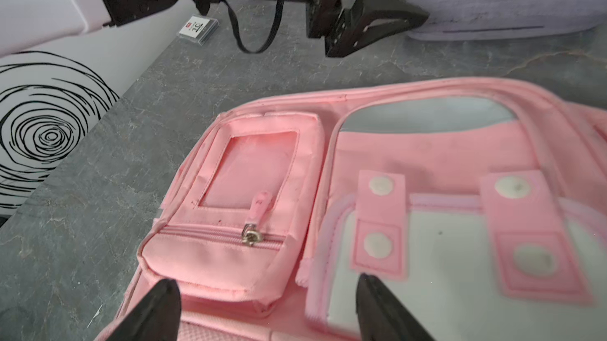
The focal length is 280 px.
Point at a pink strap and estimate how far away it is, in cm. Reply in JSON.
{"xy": [535, 254], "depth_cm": 11.1}
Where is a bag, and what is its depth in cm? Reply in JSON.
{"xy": [491, 194], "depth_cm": 13.5}
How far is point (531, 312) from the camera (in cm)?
10.2
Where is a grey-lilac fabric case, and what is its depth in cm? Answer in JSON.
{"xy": [554, 0], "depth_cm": 23.3}
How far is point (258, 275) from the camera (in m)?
0.146
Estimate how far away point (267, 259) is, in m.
0.154
